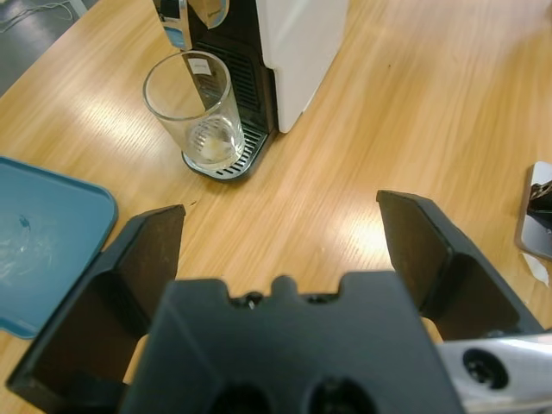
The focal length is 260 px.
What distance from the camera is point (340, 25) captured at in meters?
0.312

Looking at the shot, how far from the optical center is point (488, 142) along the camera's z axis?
0.305m

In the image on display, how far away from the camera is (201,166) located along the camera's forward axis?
0.271 metres

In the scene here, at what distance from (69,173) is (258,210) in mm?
240

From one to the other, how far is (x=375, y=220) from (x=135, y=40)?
0.439 metres

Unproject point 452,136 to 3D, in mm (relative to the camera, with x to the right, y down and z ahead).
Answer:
(207, -105, 309)

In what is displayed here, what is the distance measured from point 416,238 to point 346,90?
0.309m

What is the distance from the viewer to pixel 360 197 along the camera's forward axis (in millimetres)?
288

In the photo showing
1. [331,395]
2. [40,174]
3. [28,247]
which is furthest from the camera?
[40,174]

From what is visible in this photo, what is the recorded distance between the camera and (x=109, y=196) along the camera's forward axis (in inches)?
11.41

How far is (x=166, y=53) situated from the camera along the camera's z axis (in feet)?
1.225

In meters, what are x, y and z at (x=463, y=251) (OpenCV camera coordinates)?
(0.051, 0.008, 0.072)

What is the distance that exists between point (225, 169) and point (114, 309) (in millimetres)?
219

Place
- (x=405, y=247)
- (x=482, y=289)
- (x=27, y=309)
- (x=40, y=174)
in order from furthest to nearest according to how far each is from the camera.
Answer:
(x=40, y=174) > (x=27, y=309) > (x=405, y=247) > (x=482, y=289)

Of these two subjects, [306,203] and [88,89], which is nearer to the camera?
[306,203]

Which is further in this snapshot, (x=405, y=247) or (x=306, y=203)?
(x=306, y=203)

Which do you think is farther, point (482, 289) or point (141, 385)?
point (482, 289)

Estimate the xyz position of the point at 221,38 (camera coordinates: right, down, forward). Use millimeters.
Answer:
(-47, -144, 199)

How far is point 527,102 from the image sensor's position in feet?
1.056

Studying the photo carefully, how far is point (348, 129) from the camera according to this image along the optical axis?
318 mm

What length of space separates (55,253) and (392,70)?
469mm

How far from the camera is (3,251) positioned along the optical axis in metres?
0.279

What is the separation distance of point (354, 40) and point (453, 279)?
16.00 inches
